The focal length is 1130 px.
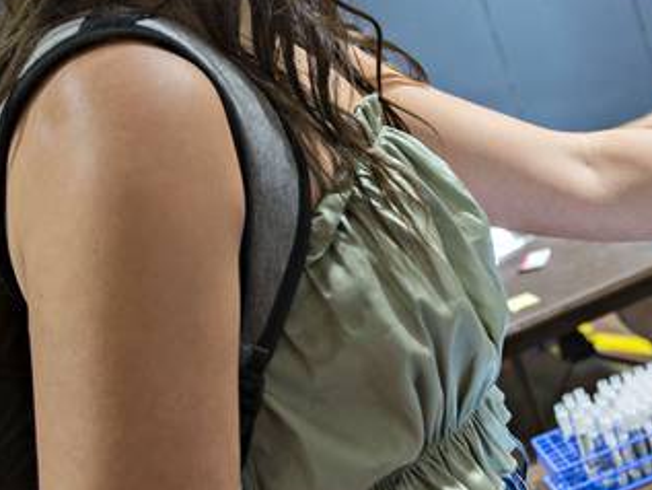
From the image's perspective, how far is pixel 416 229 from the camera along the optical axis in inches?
31.1

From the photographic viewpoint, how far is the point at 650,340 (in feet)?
11.0

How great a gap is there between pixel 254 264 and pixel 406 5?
4.65 meters

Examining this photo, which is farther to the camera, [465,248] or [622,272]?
[622,272]

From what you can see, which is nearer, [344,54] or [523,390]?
[344,54]

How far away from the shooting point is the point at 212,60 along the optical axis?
2.19 feet

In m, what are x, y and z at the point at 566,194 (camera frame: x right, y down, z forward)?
(0.24, -0.05, 1.12)

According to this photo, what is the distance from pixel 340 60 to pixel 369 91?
2.2 inches

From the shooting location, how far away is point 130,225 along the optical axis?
598mm

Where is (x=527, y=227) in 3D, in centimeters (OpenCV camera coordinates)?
(21, -2, 117)

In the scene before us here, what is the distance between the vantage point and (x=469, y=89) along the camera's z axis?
5.16 m

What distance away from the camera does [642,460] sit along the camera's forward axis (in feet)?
4.52

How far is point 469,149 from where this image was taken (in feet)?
3.58

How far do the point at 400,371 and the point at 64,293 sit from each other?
0.78 ft

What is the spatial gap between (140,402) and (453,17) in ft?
15.3

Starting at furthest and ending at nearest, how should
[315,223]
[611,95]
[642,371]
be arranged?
1. [611,95]
2. [642,371]
3. [315,223]

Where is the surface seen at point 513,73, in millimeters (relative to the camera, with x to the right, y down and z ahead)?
(852, -779, 5030)

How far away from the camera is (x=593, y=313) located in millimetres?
2269

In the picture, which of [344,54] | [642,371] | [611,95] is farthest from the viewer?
[611,95]

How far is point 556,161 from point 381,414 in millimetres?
455

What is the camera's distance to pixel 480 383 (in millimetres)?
833

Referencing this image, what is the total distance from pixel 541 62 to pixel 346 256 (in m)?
4.36
